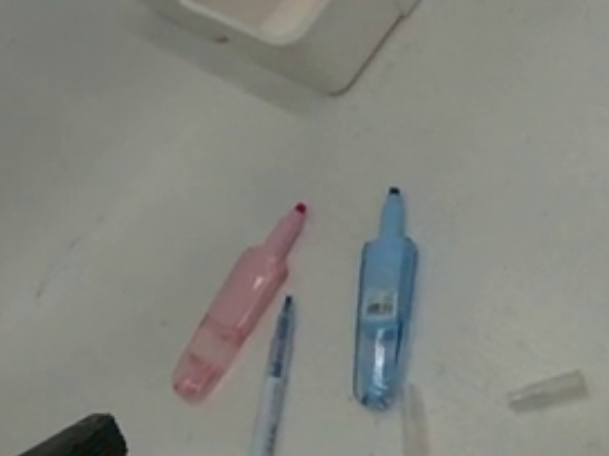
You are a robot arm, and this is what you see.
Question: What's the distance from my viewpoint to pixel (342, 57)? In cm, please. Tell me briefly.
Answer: The camera is separated from pixel (342, 57) by 47.8 cm.

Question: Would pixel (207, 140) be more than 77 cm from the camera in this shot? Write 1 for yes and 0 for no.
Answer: 0

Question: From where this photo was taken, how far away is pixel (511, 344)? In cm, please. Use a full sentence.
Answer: From where the picture was taken, pixel (511, 344) is about 38.8 cm away.

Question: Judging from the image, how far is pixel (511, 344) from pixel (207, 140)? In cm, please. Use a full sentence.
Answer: Pixel (207, 140) lies at a distance from pixel (511, 344) of about 22.8 cm.

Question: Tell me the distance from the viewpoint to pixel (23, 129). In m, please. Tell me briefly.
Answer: Along the camera's viewing axis, pixel (23, 129) is 0.607 m out.

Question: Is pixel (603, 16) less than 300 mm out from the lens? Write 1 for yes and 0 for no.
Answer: 0

